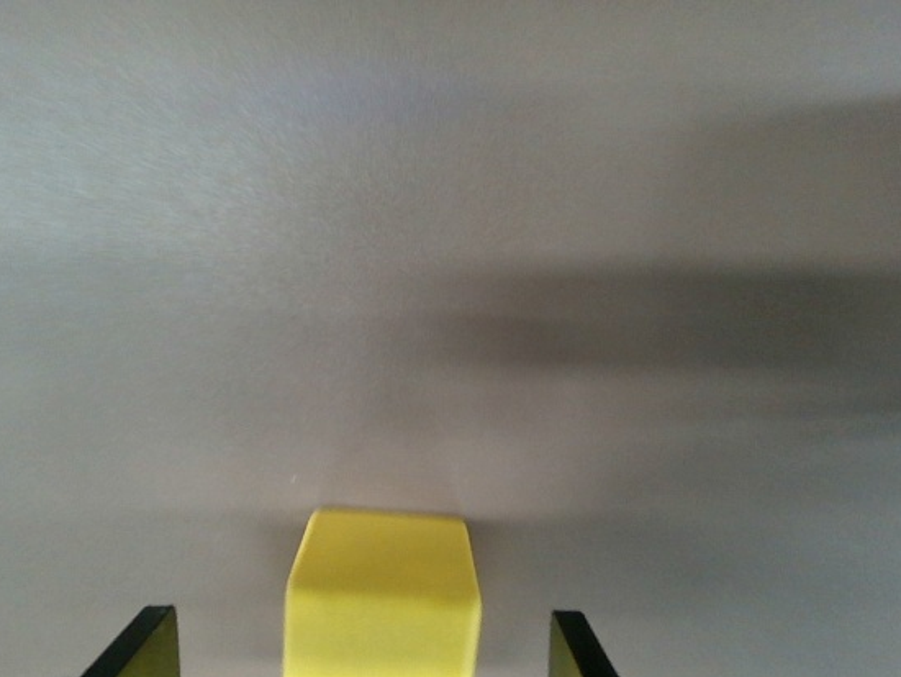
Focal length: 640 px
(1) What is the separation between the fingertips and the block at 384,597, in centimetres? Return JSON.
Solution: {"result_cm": 1.1}
